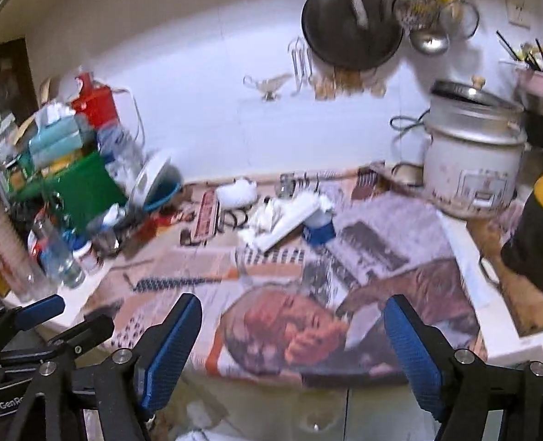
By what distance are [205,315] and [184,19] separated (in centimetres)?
72.4

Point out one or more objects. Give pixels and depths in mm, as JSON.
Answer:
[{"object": "tabletop", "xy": [496, 317], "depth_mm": 312}, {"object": "newspaper", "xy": [299, 290], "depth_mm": 463}]

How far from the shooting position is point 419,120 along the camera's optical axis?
63.8 cm

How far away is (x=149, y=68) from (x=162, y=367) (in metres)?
0.847

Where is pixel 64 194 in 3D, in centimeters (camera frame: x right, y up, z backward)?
(-54.2, 6.9, -59.0)

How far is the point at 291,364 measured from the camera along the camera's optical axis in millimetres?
349

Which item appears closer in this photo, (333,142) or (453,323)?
(453,323)

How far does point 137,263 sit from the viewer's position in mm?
614

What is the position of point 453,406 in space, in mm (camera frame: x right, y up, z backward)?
(46, -48, -49)

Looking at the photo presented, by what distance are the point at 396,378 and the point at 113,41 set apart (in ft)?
3.482

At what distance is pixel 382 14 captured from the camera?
456 millimetres

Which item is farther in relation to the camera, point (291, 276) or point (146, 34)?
point (146, 34)

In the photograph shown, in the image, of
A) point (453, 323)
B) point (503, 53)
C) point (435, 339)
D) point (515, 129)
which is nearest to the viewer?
point (435, 339)

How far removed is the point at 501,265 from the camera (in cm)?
36.7

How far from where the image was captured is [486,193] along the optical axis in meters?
0.444

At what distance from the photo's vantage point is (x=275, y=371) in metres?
0.347

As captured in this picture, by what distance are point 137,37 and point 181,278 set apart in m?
0.690

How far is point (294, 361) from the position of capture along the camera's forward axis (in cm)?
35.2
